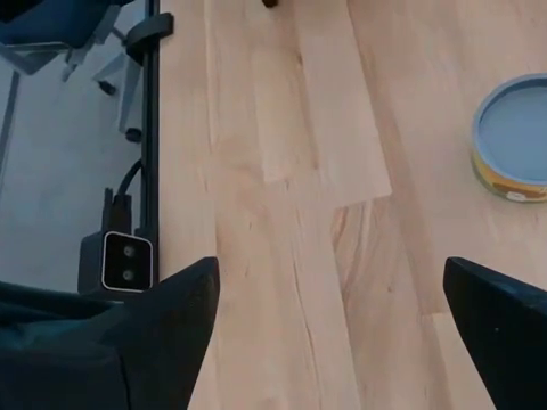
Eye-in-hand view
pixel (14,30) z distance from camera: 124.0 centimeters
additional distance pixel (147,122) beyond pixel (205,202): 6.1 centimeters
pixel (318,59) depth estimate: 29.7 centimeters
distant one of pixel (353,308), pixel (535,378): pixel (353,308)
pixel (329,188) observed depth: 26.0 centimeters
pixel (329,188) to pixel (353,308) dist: 8.4 centimeters
